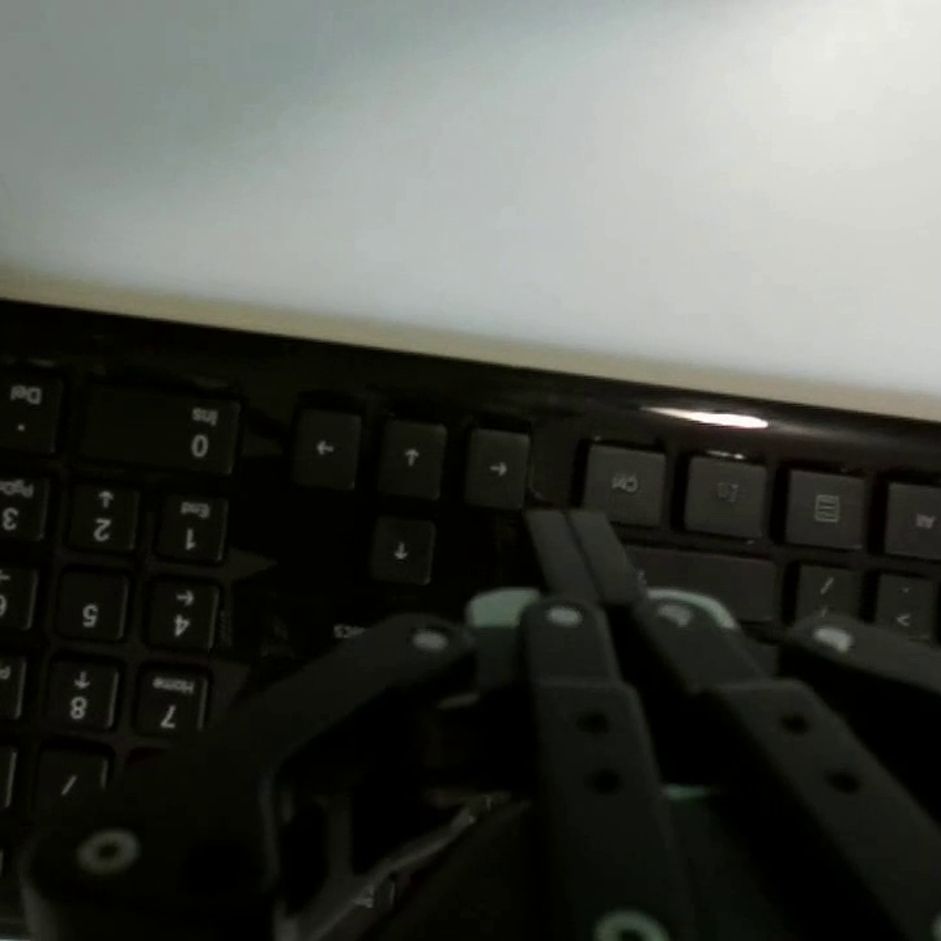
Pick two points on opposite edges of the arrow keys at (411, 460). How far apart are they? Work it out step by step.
True size ≈ 1.6 cm
Opposite edges: (408, 495), (416, 422)
Apparent size = √((416 - 408)² + (495 - 422)²) = 73 px
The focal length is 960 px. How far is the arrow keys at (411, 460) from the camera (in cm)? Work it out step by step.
Depth = focal length · true size / apparent size = 960 · 1.6 / 73 = 21.0 cm
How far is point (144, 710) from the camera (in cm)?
20.4
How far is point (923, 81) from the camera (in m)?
0.230
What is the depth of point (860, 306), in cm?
23.3
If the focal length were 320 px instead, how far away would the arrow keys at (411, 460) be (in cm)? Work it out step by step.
Depth = focal length · true size / apparent size = 320 · 1.6 / 73 = 7.0 cm
